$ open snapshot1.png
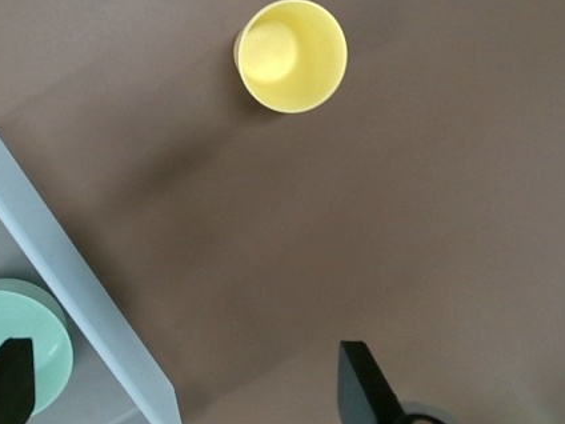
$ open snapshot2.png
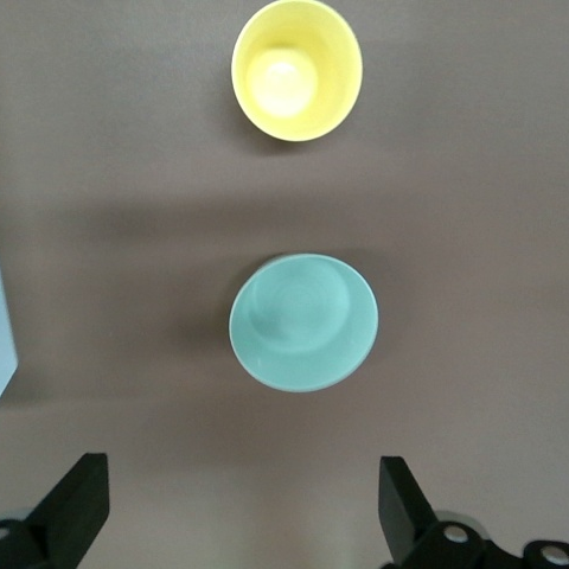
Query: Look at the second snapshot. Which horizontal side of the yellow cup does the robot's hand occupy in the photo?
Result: left
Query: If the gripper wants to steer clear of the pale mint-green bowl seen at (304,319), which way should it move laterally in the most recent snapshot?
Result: left
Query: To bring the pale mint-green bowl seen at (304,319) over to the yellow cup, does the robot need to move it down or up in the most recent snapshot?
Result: up
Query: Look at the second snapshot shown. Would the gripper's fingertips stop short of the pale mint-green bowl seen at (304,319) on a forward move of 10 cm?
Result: yep
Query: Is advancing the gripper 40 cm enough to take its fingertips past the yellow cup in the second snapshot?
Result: yep
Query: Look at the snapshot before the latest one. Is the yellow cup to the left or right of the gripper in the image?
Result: right
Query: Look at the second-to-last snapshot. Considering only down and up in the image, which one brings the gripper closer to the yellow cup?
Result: up
